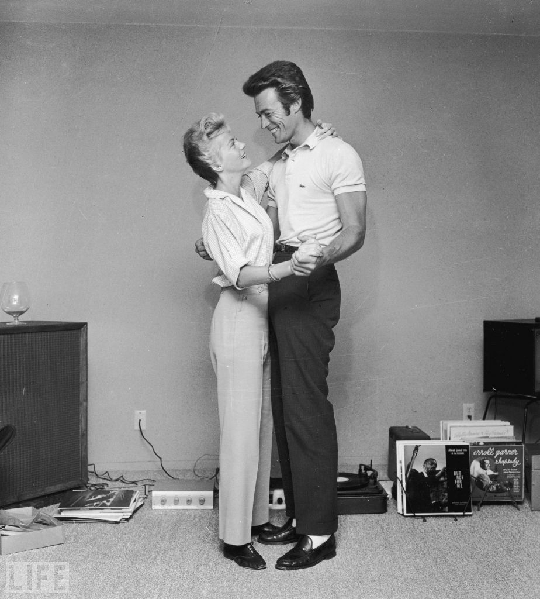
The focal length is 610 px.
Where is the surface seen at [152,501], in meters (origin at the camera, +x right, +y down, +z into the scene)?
(-0.53, 0.91, 2.75)

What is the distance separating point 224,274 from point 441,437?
5.18 feet

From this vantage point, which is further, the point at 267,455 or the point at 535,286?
the point at 535,286

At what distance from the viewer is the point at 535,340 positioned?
115 inches

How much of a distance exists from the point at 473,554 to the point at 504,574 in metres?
0.18

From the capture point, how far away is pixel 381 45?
328 cm

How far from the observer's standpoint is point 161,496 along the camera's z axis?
108 inches

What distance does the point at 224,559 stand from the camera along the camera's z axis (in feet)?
7.23

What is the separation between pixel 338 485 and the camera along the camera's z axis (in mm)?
2729

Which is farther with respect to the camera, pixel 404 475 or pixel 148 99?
pixel 148 99

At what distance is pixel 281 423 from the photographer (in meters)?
2.38

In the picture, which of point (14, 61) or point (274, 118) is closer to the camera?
point (274, 118)

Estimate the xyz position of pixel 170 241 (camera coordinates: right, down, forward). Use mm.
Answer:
(-532, -307, 3268)

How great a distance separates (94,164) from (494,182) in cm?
216

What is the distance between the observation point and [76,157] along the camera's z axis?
10.6 ft

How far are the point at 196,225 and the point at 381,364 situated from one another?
4.10ft

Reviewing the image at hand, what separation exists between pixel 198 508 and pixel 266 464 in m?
0.62

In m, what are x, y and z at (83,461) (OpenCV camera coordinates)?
(-0.89, 0.78, 2.93)

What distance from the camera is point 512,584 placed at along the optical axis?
2.00 metres

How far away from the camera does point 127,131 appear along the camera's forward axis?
127 inches

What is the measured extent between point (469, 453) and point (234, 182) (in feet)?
5.25
